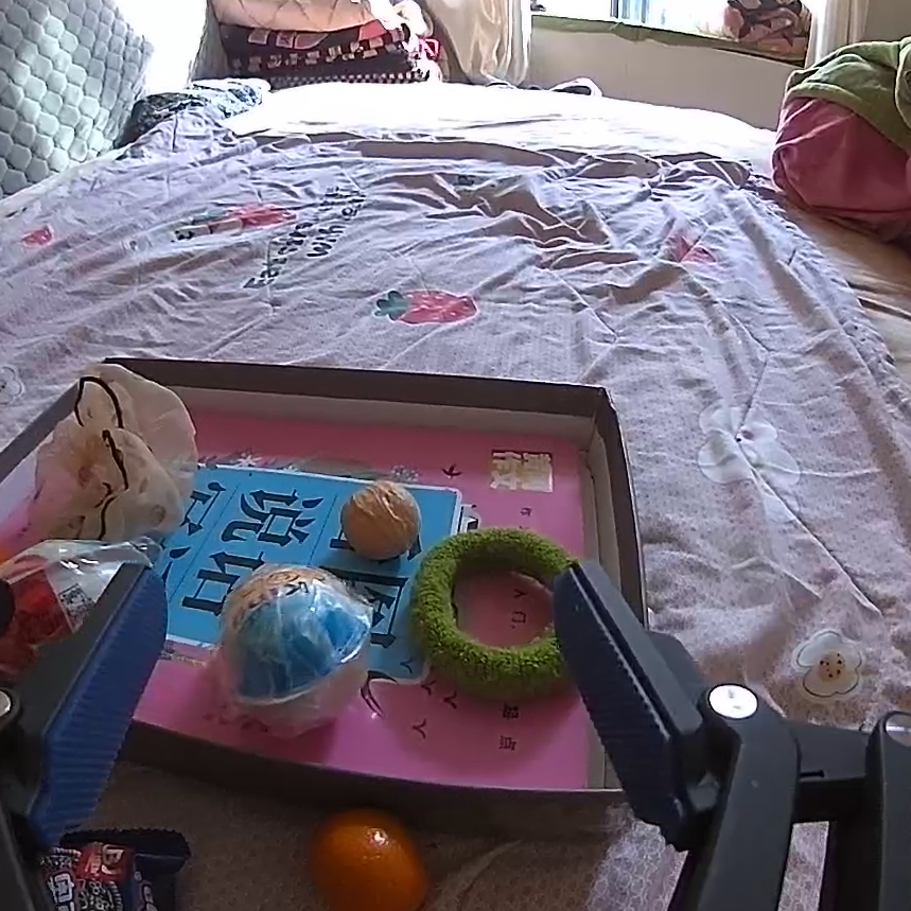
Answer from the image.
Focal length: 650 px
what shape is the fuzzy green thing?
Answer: It's a ring with an open middle.
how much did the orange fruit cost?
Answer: Can't tell from a photo.
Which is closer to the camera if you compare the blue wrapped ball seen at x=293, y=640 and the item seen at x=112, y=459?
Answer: the blue wrapped ball
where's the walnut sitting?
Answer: It's on the blue panel with Chinese characters, inside the shallow box.
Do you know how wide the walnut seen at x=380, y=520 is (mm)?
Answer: 34 mm
